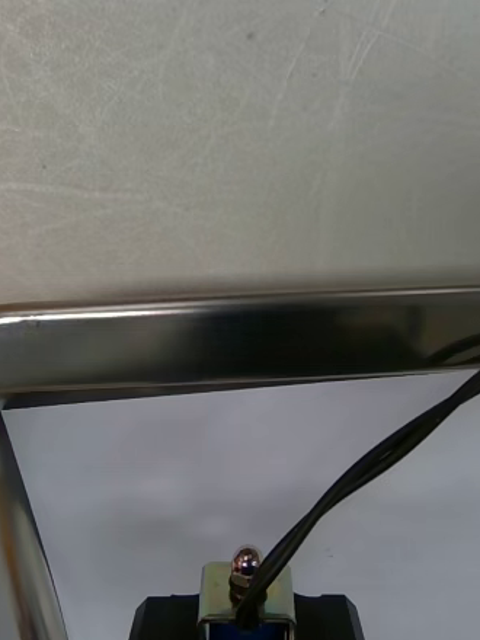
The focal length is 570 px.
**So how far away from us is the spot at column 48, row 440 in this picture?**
111mm.

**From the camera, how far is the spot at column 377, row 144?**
100mm.

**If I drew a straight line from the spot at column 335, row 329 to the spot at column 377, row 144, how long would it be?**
40mm.

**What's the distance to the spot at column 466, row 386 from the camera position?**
109mm.

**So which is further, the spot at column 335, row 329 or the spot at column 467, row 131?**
The spot at column 467, row 131.

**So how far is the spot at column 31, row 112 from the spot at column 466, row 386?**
92mm.

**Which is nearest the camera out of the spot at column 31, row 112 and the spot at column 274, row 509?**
The spot at column 31, row 112.

